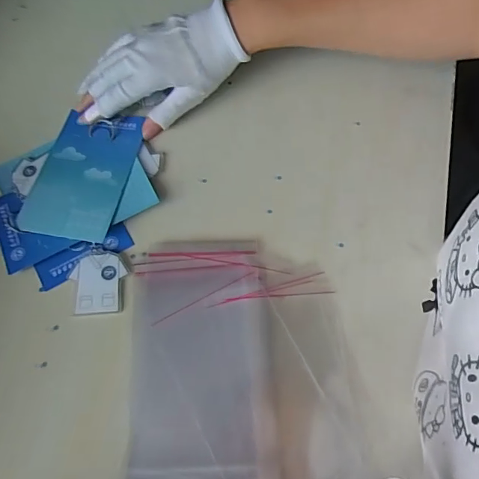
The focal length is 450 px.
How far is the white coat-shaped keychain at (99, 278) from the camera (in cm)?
37.1
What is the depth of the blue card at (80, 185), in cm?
40.8
